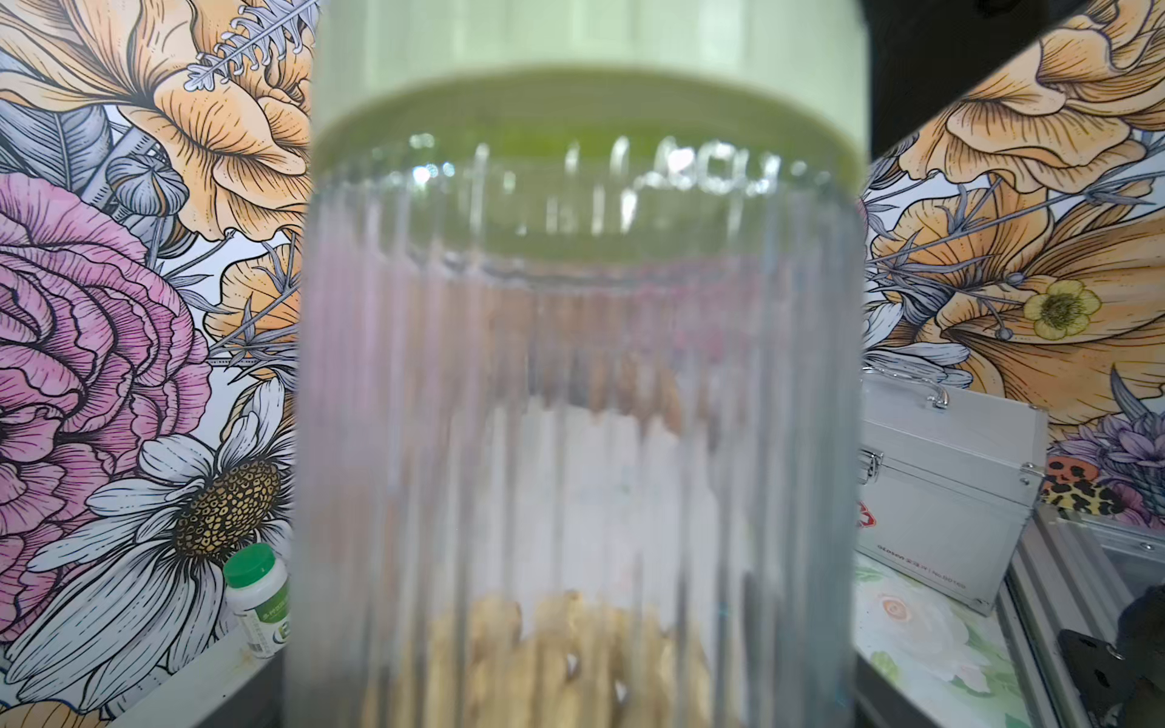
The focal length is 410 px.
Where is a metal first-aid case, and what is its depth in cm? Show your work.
Location: (952, 446)
Opposite edges: (914, 576), (961, 390)
Apparent size = √((961 - 914)² + (576 - 390)²) = 192 px
True size ≈ 20.9 cm
Distance = focal length · true size / apparent size = 410 · 20.9 / 192 = 44.6 cm
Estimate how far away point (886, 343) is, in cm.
57.6
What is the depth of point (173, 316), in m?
0.393
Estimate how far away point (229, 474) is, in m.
0.446
